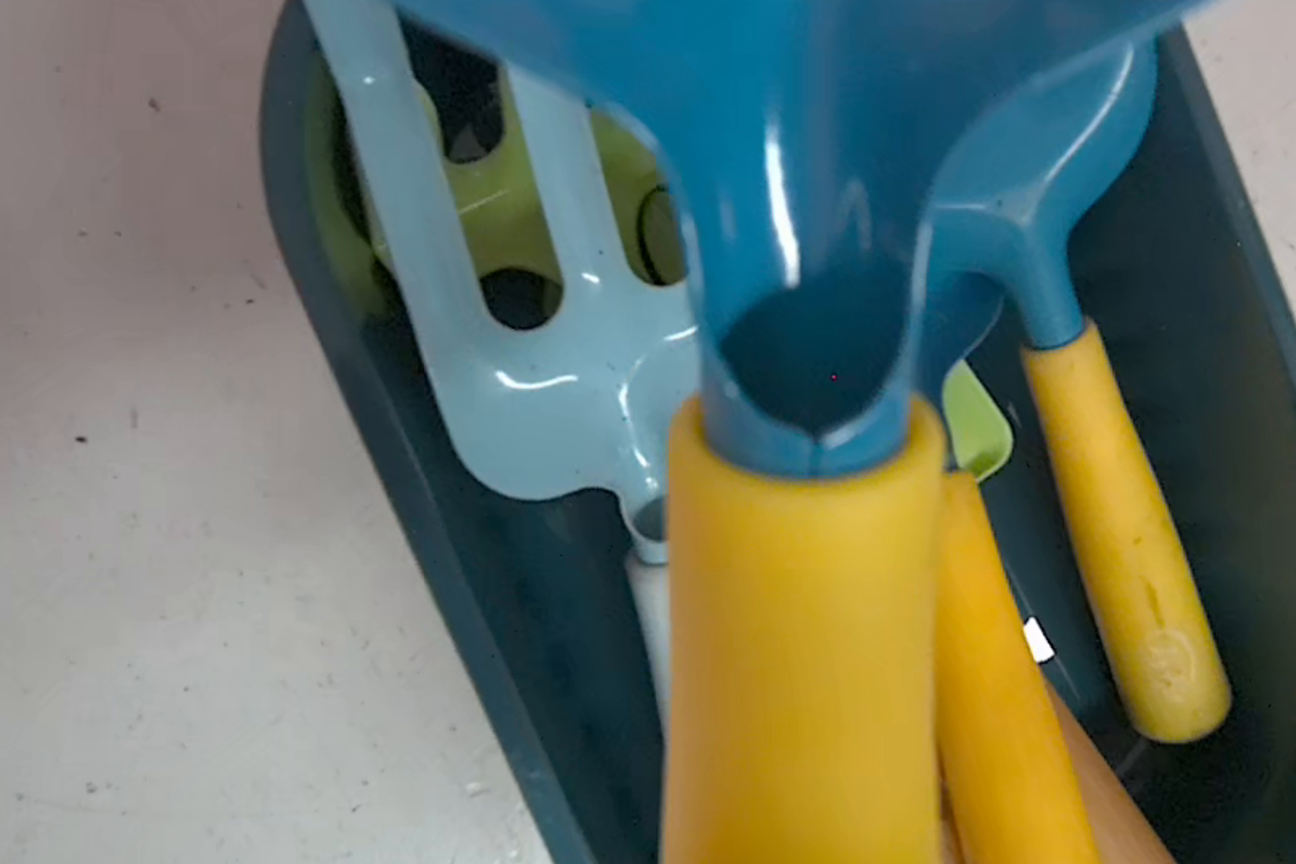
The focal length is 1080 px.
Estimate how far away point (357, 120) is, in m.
0.17
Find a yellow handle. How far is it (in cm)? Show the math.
Pixel: (1166, 668)
Edge pixels: (1059, 346), (1190, 739)
Span in the image = √((1190 - 1059)² + (739 - 346)²) = 414 px
Physical span ≈ 9.6 cm
Distance = focal length × physical span / span in the image = 1080 × 9.6 / 414 = 25.0 cm
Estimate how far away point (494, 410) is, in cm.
18.1
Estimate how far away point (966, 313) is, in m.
0.23
